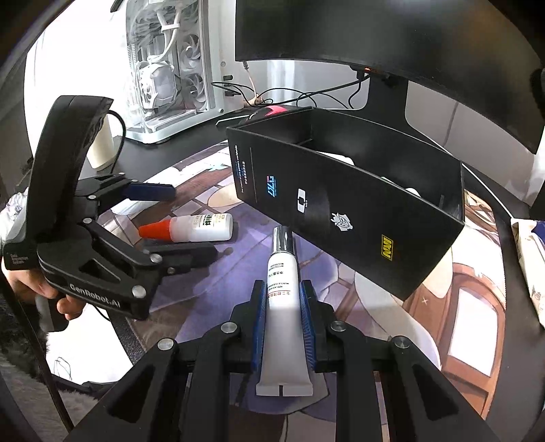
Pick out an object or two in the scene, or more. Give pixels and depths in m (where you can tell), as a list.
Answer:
- black box (341,211): 0.119 m
- white cup (102,150)
- silver cap (282,240): 0.143 m
- white PC case (167,68)

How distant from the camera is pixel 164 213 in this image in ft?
0.619

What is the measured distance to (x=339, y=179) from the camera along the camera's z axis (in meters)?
0.107

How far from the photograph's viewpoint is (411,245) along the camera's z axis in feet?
0.315

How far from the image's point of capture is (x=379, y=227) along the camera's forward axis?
4.15 inches

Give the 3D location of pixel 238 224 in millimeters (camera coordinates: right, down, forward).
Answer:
(-37, -11, 175)

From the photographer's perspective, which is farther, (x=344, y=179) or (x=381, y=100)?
(x=381, y=100)

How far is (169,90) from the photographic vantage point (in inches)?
13.50

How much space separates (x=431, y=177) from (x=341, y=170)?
0.126m

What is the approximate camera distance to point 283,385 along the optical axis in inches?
3.02

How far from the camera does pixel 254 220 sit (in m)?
0.178

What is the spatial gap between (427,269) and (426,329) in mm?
47

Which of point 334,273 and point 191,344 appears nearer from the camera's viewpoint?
point 191,344

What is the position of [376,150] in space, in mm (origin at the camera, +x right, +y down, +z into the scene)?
(96, -88, 184)

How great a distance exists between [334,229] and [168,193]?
6.77 inches

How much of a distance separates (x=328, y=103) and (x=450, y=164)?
0.437 m

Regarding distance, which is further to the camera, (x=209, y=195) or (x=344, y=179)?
(x=209, y=195)

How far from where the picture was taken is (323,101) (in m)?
0.467
